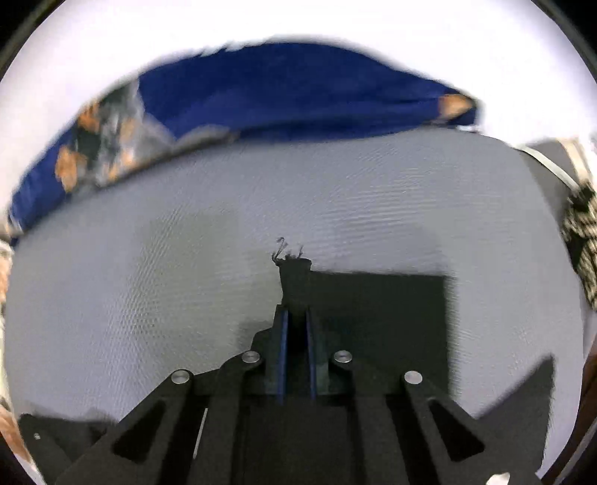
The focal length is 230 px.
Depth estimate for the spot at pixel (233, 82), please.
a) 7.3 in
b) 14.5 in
a
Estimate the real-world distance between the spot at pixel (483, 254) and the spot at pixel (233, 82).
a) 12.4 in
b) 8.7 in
a
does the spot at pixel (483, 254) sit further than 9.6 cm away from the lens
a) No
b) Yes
b
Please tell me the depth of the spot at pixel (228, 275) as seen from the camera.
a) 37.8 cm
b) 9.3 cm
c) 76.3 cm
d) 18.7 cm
d
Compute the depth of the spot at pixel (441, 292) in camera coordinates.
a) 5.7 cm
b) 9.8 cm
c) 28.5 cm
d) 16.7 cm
d
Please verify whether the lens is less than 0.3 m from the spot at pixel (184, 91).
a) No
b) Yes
b
